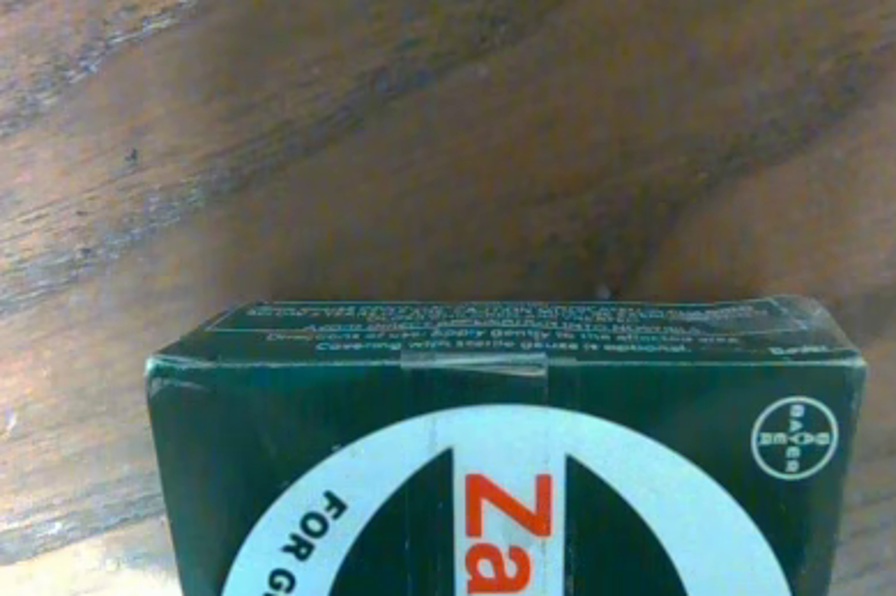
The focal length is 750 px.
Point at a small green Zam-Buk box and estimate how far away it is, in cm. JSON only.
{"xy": [503, 491], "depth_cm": 6.8}
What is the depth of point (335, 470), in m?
0.07
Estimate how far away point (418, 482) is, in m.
0.07
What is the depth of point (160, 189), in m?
0.09
